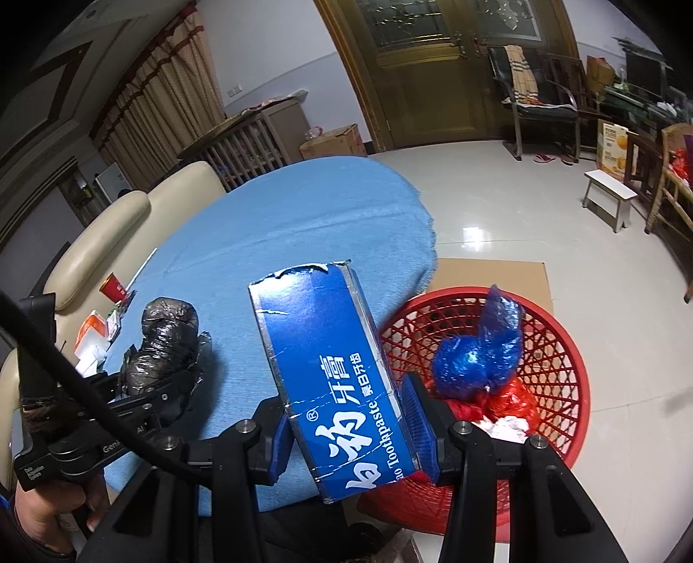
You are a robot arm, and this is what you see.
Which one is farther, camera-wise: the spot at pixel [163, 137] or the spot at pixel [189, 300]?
the spot at pixel [163, 137]
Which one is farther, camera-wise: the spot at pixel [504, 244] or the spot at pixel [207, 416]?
the spot at pixel [504, 244]
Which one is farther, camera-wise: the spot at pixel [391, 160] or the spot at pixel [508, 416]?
the spot at pixel [391, 160]
